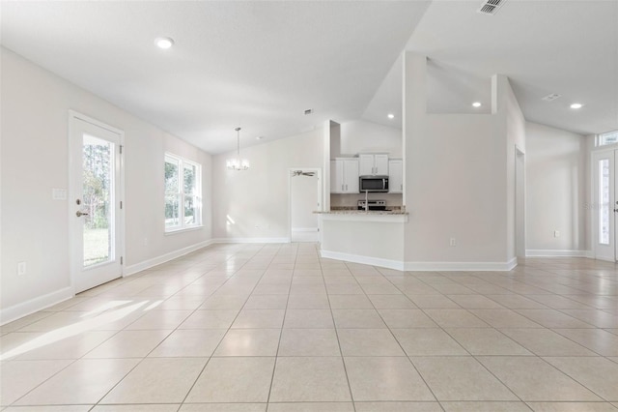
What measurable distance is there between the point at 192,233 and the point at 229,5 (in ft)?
17.6

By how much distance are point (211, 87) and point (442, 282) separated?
4.11 meters

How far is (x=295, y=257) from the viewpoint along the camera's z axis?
5949 mm

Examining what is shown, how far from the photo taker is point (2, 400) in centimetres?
155

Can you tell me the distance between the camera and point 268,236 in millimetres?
8305

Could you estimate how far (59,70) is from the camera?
3.11m

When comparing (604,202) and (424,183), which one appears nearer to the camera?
(424,183)

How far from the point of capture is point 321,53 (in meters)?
3.86

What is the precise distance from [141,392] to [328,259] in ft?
14.0

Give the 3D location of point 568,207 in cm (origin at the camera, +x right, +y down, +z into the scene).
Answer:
(526, 3, 601)

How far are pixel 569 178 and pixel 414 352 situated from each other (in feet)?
20.5

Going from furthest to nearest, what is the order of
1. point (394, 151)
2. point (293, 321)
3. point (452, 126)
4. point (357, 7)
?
point (394, 151), point (452, 126), point (357, 7), point (293, 321)

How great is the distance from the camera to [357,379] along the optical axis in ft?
5.62

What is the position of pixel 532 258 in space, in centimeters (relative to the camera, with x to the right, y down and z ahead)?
(432, 102, 572)

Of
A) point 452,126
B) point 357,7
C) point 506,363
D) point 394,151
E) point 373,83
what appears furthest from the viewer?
point 394,151

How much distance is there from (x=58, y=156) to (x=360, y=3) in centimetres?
359

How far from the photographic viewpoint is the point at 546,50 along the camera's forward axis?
3.68 metres

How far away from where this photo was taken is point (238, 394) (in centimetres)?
159

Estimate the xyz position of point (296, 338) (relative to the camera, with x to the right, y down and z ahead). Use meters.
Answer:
(-0.09, 1.00, 2.26)

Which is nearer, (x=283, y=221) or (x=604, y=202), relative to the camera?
(x=604, y=202)

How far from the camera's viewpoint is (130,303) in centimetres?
314

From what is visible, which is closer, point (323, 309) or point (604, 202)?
point (323, 309)

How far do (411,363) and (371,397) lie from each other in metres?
0.48
